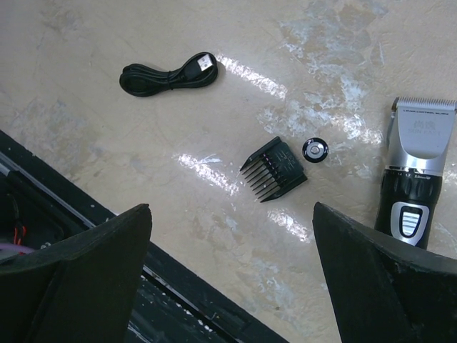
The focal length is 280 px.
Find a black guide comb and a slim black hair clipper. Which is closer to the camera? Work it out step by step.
Black guide comb: at (273, 171), depth ~ 26.7 cm
Slim black hair clipper: at (421, 125), depth ~ 20.9 cm
Depths: 20.9 < 26.7
Closer to the camera: slim black hair clipper
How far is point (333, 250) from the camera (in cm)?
11.8
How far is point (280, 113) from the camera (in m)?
0.27
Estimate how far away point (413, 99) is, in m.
0.21
